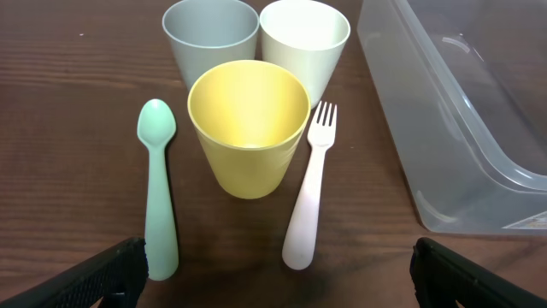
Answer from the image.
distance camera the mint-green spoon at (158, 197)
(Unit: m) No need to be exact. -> I'd estimate 0.21m.
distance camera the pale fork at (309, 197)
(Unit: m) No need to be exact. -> I'd estimate 0.22m.
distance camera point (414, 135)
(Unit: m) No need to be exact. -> I'd estimate 0.22m.
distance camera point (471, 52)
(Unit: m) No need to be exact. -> I'd estimate 0.37m.
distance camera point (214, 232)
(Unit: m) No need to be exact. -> I'd estimate 0.21m.
